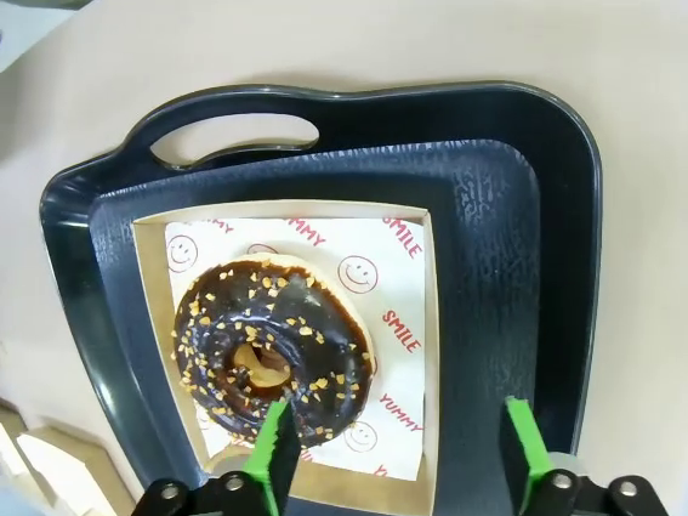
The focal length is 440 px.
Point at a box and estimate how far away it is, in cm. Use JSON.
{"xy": [319, 483], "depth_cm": 22.2}
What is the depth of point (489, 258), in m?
0.174
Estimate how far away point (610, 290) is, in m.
0.167
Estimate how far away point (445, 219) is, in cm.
17.1
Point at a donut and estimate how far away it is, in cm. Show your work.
Position in the image: (265, 332)
Opposite edges: (203, 272), (343, 429)
Apparent size = √((343 − 203)² + (429 − 272)²) = 210 px
True size ≈ 8.8 cm
Distance = focal length × true size / apparent size = 440 × 8.8 / 210 = 18.4 cm
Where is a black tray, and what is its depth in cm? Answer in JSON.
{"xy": [516, 322], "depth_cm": 18.2}
